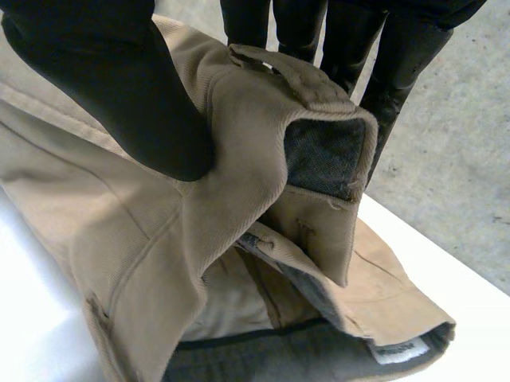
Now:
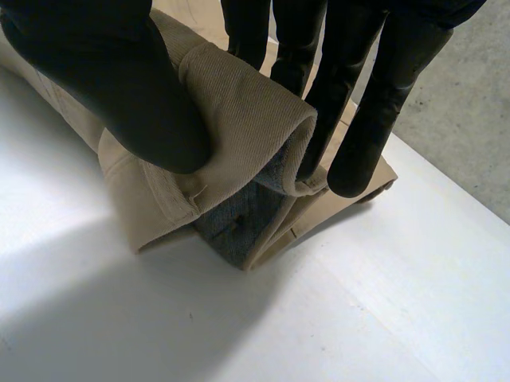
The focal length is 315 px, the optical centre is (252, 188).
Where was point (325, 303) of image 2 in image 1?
out of view
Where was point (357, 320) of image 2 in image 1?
out of view
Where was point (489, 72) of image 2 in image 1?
[452, 141]
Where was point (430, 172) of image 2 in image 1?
[411, 236]
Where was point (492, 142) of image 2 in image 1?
[464, 205]
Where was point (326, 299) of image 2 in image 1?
out of view
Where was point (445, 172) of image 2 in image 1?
[425, 234]
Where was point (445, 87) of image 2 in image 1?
[415, 155]
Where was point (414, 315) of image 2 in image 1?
out of view
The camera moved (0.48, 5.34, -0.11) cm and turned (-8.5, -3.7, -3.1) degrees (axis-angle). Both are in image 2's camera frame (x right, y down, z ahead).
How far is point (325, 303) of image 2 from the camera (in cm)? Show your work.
Same point in image 1: out of view, so can't triangulate
Estimated depth ≈ 18.3 cm
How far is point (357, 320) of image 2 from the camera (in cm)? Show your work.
Same point in image 1: out of view, so can't triangulate
Estimated depth ≈ 18.5 cm
